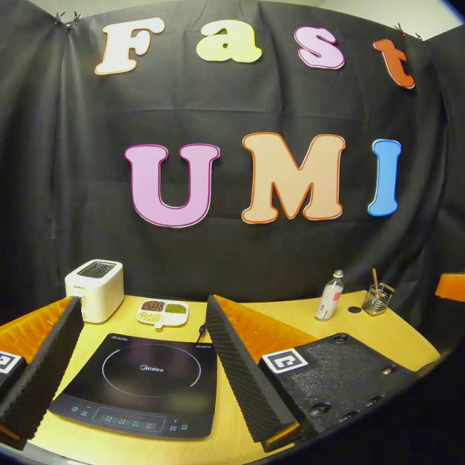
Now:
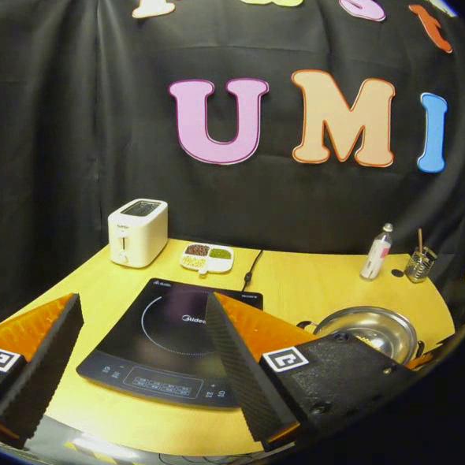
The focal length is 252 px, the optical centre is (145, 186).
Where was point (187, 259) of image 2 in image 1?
[144, 315]
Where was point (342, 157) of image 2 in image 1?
[290, 215]
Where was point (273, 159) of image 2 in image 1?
[223, 221]
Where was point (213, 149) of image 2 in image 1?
[165, 213]
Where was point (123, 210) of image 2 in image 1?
[79, 271]
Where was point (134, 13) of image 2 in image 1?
[96, 70]
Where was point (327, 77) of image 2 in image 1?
[277, 138]
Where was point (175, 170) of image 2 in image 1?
[129, 232]
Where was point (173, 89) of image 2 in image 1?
[129, 153]
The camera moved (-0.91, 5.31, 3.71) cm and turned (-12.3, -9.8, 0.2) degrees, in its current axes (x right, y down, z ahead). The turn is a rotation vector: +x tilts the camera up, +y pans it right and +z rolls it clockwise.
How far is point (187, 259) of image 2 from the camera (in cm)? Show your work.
Match in image 1: (144, 315)
Lens distortion: too large to triangulate
Depth ≈ 70.0 cm
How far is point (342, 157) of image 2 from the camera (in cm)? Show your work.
Match in image 1: (290, 215)
Lens distortion: too large to triangulate
Depth ≈ 60.9 cm
